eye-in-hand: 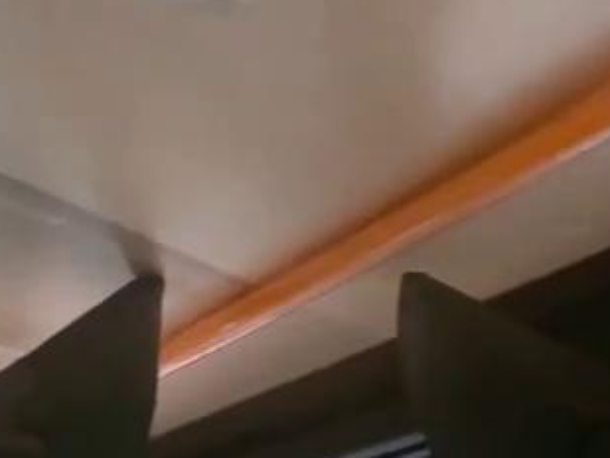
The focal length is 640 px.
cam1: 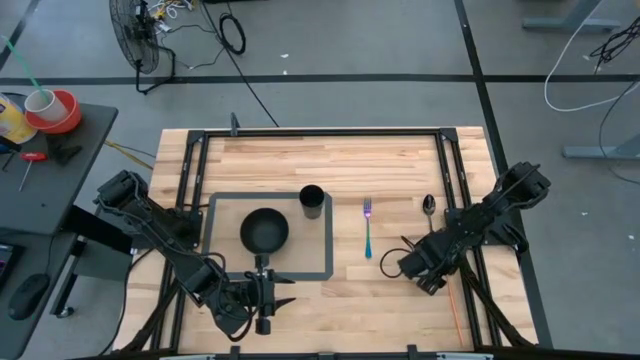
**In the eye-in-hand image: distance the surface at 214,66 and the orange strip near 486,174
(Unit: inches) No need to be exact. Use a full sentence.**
Going straight from the surface at 214,66 to the orange strip near 486,174 covers 2 inches.

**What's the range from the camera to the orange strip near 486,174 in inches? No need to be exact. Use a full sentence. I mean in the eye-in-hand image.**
The orange strip near 486,174 appears at a camera distance of 4 inches.

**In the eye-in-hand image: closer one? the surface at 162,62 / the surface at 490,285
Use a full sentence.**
The nearer to the camera, of the surface at 162,62 and the surface at 490,285, is the surface at 162,62.

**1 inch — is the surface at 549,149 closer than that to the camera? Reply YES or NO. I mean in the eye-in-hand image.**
NO

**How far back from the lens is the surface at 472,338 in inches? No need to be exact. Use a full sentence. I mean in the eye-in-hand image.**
As far as I can tell, the surface at 472,338 is 3 inches from the camera.

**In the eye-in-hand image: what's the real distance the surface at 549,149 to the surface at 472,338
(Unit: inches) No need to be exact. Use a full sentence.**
The surface at 549,149 and the surface at 472,338 sit about 1 inch from each other.

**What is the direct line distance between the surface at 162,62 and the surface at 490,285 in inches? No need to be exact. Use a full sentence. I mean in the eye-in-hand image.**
The distance of the surface at 162,62 from the surface at 490,285 is about 3 inches.

